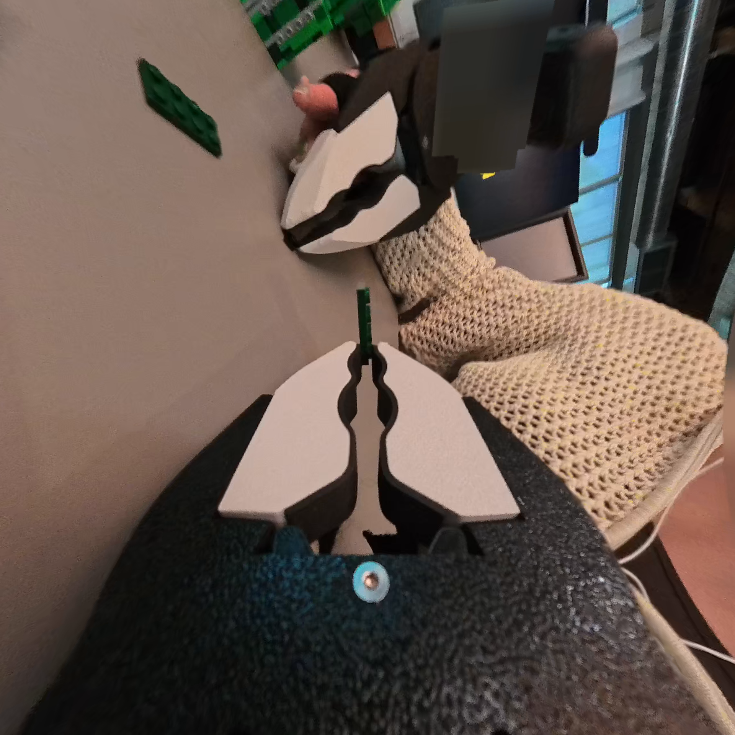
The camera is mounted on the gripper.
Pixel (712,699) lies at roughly 13.3 cm from the camera.
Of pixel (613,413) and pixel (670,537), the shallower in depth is pixel (670,537).
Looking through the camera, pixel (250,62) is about 19.4 cm away.
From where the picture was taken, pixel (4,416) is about 6.0 cm away.
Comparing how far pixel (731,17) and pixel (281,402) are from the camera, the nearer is pixel (281,402).
